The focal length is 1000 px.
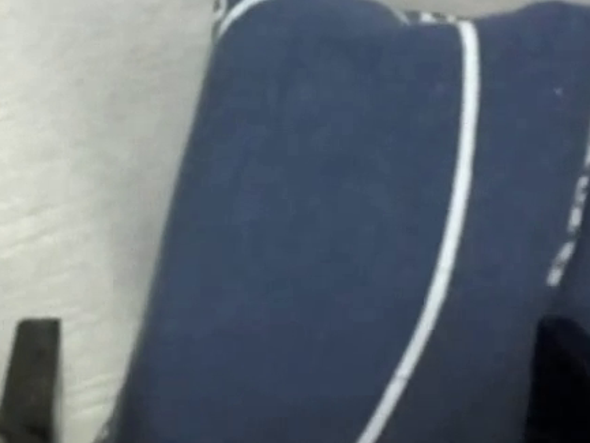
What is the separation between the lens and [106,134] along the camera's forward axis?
0.189 m

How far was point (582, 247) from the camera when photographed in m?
0.180

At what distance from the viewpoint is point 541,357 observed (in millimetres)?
164

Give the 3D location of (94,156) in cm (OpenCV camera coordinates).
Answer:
(-3.9, -1.3, 19.0)

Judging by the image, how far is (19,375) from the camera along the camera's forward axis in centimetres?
13.3

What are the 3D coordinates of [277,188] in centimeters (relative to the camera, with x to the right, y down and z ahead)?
(-0.3, -0.5, 16.1)

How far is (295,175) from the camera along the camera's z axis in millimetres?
161

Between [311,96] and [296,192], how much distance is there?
0.015 metres

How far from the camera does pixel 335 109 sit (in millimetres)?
161

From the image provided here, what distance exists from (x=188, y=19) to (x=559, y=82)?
6.5 cm

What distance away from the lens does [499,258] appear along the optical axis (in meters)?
0.164

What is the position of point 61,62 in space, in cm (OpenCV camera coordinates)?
(-4.4, -3.1, 18.7)

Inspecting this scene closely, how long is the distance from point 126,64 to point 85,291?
0.045 m

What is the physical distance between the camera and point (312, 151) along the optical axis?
16.1cm

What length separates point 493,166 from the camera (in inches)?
6.37
